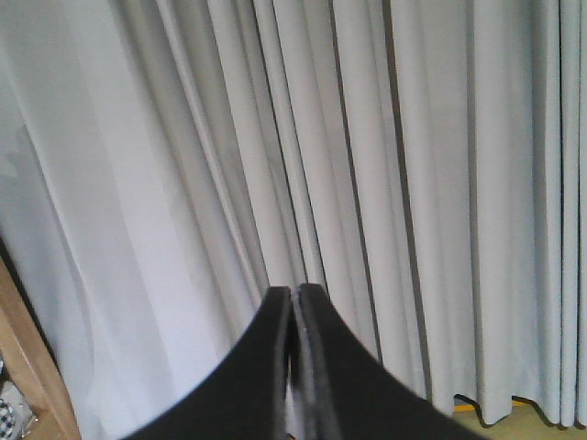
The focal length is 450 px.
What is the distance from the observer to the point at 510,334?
1.080m

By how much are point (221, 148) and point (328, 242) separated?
318 millimetres

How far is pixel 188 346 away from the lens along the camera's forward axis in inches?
40.89

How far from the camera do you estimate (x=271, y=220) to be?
103.3 centimetres

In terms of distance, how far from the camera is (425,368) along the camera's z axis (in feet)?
3.914

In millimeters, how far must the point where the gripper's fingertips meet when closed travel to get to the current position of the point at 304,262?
980

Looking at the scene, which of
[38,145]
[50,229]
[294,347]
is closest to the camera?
[294,347]

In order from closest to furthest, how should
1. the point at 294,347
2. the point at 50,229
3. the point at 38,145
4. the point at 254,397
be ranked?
1. the point at 254,397
2. the point at 294,347
3. the point at 38,145
4. the point at 50,229

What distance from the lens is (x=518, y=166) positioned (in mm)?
946

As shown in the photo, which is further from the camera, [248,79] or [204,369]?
[204,369]

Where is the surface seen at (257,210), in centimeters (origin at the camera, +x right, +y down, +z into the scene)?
(-8.3, 1.3, 102.0)

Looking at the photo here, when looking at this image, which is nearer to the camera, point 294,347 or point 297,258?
point 294,347

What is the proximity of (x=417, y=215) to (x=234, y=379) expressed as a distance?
96.0 cm

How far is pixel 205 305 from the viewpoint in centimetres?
100.6

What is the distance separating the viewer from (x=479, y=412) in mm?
1242

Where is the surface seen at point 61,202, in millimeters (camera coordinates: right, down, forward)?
(-469, -5, 924)

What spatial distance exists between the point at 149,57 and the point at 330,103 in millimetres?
366

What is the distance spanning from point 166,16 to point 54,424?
0.917m

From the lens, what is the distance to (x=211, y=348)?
3.388 ft

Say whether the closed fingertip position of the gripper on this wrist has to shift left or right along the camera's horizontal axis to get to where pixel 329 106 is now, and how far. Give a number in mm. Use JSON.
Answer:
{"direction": "right", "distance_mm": 74}

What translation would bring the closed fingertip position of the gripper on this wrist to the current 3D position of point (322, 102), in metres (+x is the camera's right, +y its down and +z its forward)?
(0.058, -0.241, 0.812)

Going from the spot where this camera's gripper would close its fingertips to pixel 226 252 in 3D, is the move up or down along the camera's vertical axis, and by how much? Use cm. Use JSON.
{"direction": "down", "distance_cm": 8.1}

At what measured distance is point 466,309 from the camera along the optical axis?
3.624ft

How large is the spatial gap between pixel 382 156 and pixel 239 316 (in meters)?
0.498

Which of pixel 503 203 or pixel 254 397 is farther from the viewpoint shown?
pixel 503 203

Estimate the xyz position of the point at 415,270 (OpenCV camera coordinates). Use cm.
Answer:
(28.8, 15.8, 107.8)

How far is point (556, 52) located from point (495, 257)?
43.4cm
